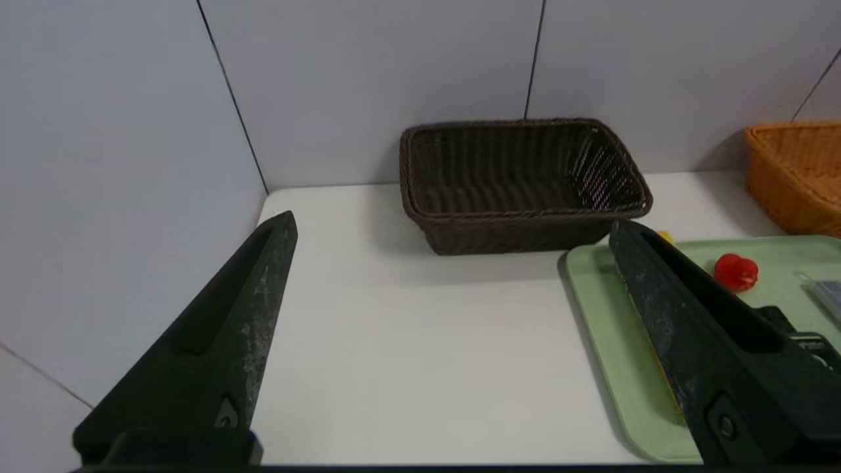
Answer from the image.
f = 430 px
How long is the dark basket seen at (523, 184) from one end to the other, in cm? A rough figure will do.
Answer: 29cm.
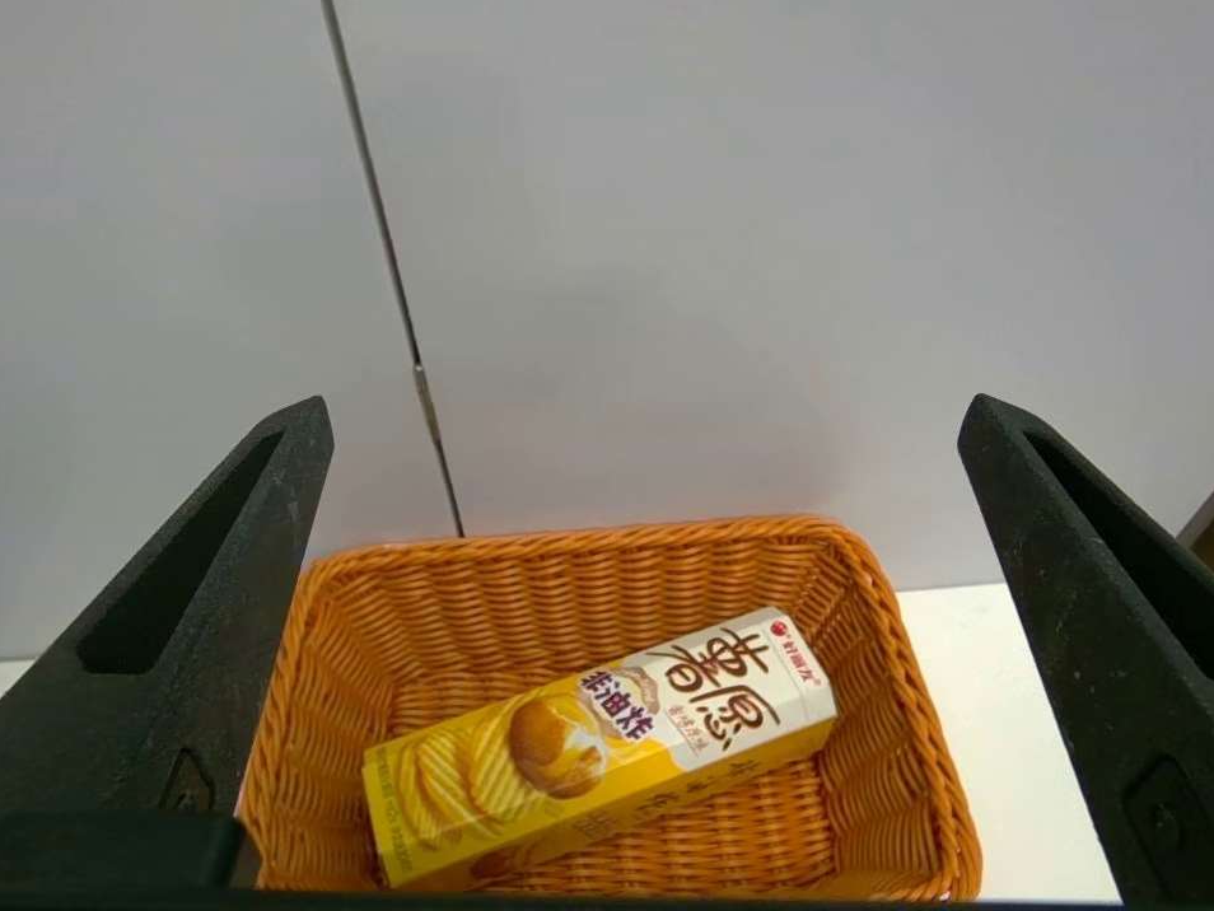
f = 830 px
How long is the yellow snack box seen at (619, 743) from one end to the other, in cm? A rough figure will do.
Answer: 21cm.
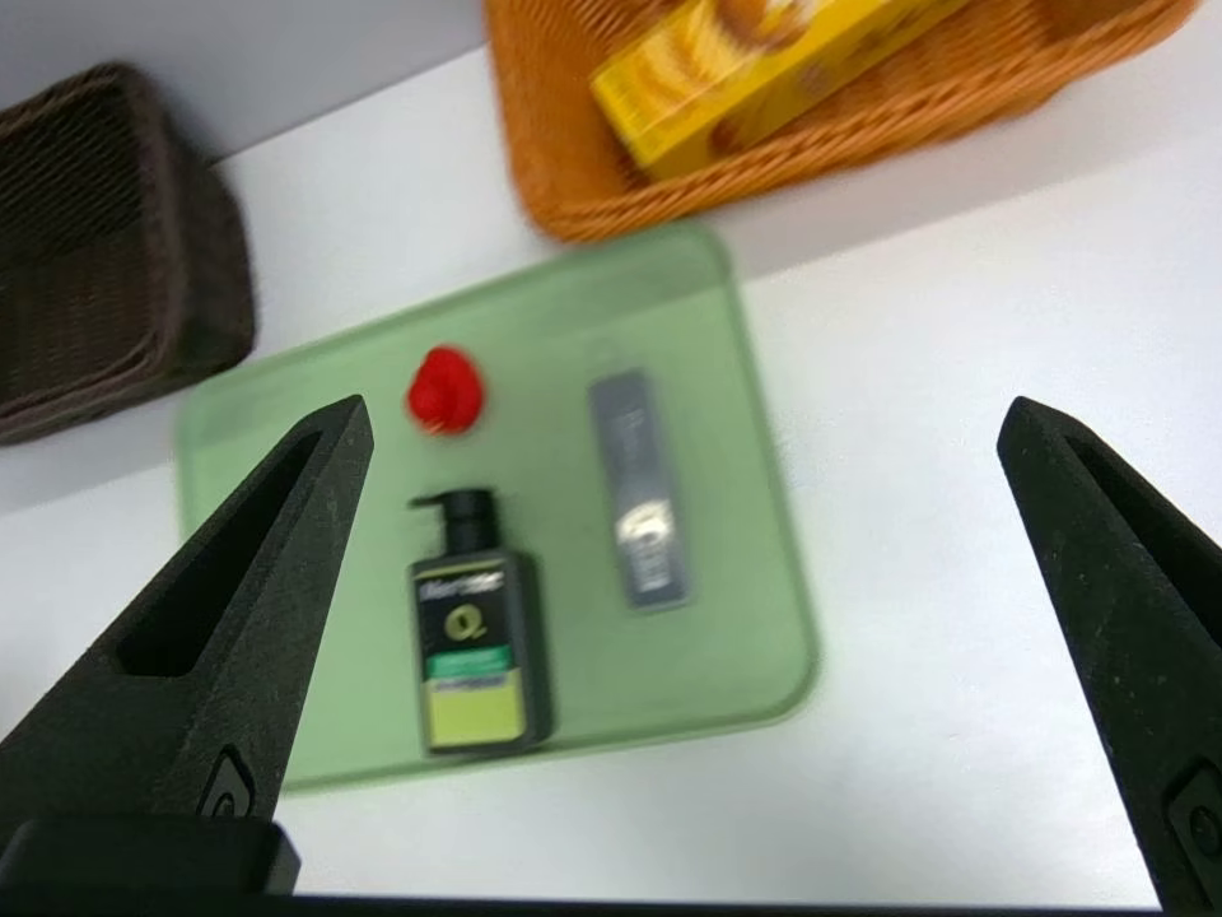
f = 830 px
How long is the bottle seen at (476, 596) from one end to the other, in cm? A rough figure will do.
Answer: 13cm.
